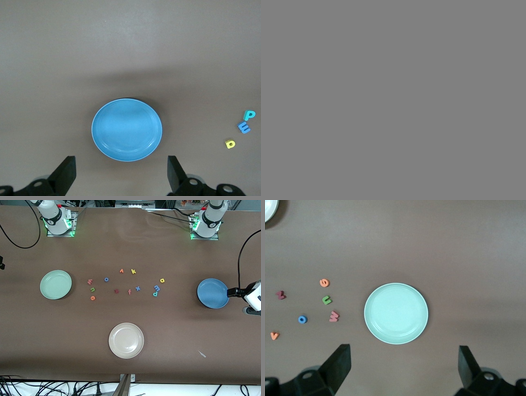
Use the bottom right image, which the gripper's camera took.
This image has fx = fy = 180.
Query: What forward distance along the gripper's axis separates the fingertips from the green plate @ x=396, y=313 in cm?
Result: 41.9 centimeters.
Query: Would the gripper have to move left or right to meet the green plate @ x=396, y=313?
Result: Left.
